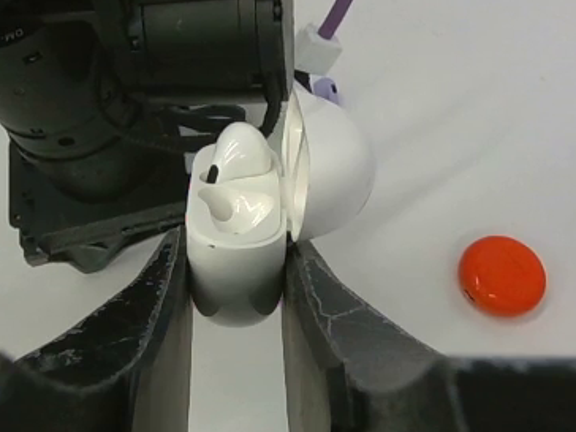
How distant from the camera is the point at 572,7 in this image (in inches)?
20.25

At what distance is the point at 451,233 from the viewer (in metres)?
0.398

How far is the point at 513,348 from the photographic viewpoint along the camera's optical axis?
1.191 feet

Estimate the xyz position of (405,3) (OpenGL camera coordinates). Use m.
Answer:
(0.097, 0.175, -0.503)

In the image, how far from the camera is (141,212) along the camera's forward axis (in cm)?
26.6

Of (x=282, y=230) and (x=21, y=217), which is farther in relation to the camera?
(x=21, y=217)

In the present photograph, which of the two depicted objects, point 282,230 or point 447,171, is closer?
point 282,230

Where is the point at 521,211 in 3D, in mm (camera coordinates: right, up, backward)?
(151, 4, -410)

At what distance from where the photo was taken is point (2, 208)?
0.383 m

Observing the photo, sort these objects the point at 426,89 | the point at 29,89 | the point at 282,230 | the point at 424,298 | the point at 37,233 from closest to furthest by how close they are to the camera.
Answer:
1. the point at 282,230
2. the point at 29,89
3. the point at 37,233
4. the point at 424,298
5. the point at 426,89

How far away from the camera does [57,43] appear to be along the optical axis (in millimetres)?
187

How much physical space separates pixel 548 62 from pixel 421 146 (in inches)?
5.43

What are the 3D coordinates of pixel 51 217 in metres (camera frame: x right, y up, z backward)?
(-0.105, -0.001, -0.268)

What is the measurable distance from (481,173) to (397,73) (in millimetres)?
100

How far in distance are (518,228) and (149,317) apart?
353mm

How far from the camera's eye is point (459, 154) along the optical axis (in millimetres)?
430

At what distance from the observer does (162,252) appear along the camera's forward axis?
128 mm

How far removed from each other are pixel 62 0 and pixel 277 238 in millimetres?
107

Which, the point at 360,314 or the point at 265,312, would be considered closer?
the point at 360,314

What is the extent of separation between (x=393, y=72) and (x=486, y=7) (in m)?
0.115

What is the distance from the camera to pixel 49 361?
2.93 inches

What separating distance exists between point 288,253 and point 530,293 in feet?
0.891

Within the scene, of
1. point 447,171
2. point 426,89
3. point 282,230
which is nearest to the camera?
point 282,230
